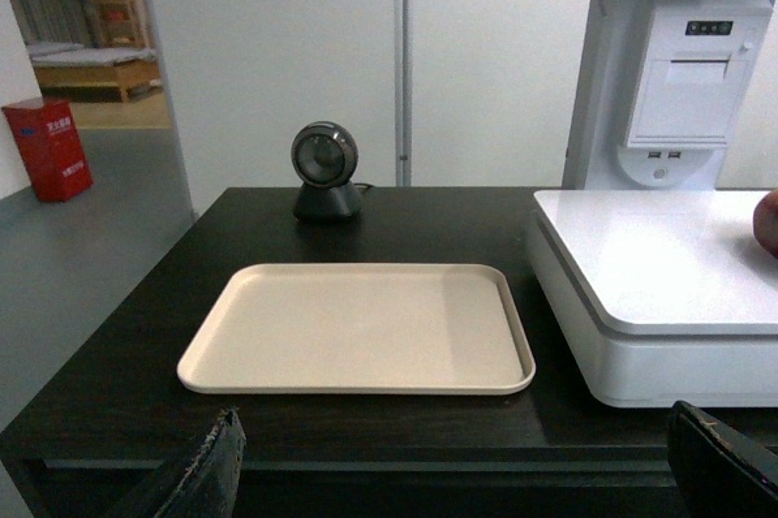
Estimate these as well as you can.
Q1. What distance is the beige tray at 362,327 from the robot's fingertips? Report lengths in mm. Leave out the unit.
A1. 417

